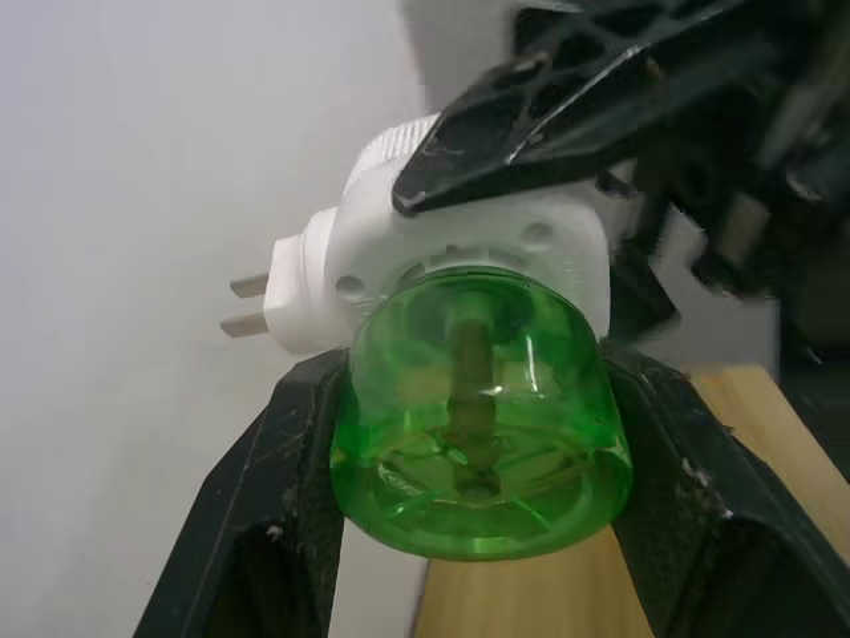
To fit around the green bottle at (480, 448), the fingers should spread 4.0 centimeters.
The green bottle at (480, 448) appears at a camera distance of 7.1 centimeters.
